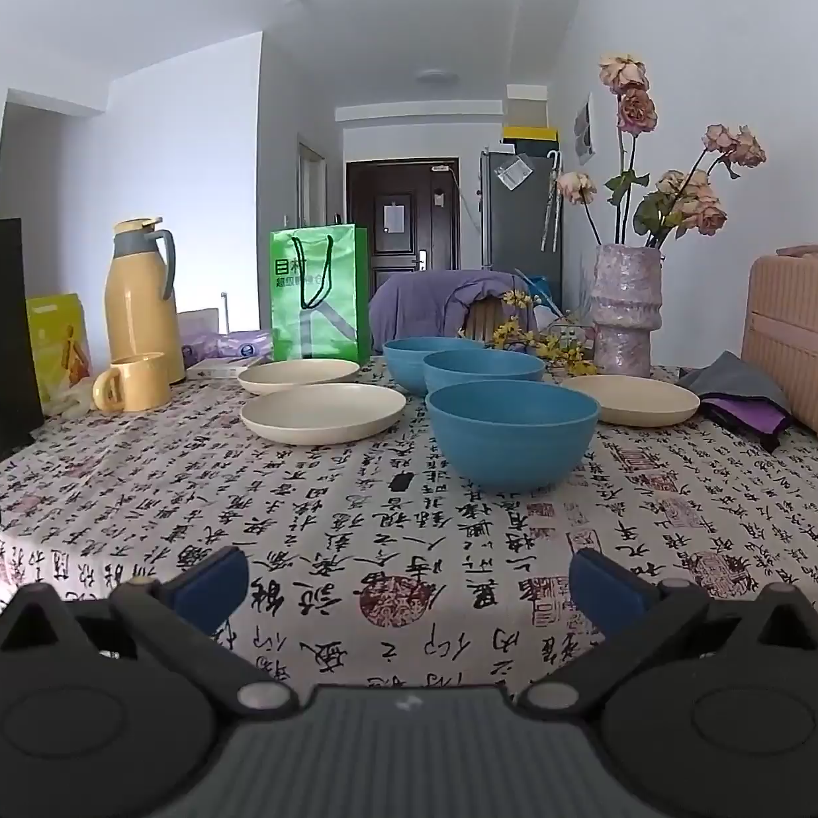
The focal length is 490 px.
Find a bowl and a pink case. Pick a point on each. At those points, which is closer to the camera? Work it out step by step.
Bowl: pixel (506, 433), depth ≈ 34.4 cm
Pink case: pixel (811, 320), depth ≈ 48.6 cm
Depths: 34.4 < 48.6
Closer: bowl
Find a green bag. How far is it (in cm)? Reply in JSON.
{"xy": [318, 267], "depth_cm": 85.2}
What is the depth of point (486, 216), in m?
3.144
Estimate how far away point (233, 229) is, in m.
2.847
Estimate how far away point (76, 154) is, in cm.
270.8
